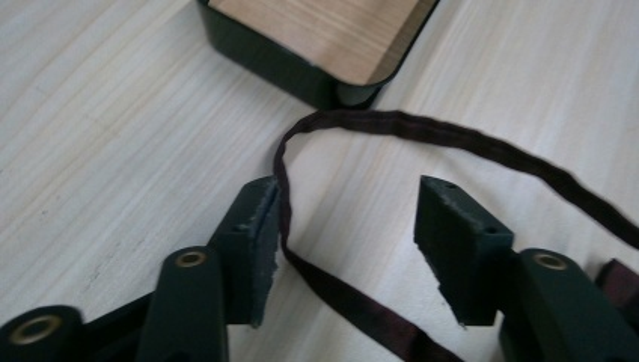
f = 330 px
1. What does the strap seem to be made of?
It seems to be made of fabric.
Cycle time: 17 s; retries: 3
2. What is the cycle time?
The cycle time is 17 seconds.
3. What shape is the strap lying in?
The strap lies in a curved, open loop.
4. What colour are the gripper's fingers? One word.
Black
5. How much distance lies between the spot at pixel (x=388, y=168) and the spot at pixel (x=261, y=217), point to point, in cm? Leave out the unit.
9
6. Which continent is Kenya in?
Kenya is in Africa.
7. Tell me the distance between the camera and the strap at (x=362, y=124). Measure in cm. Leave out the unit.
15
